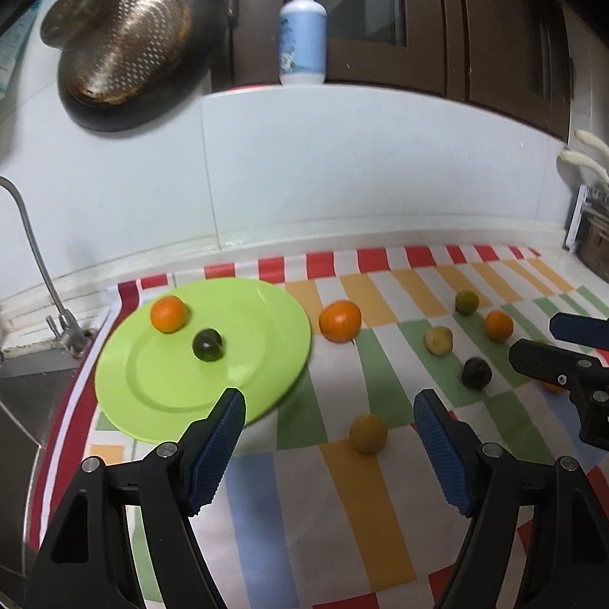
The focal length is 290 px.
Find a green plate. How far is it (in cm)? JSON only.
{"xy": [154, 388], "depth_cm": 21.6}
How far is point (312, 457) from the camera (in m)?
0.178
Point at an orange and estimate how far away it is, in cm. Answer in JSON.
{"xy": [338, 318], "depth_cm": 25.2}
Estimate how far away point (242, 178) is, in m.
0.311
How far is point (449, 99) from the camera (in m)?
0.346
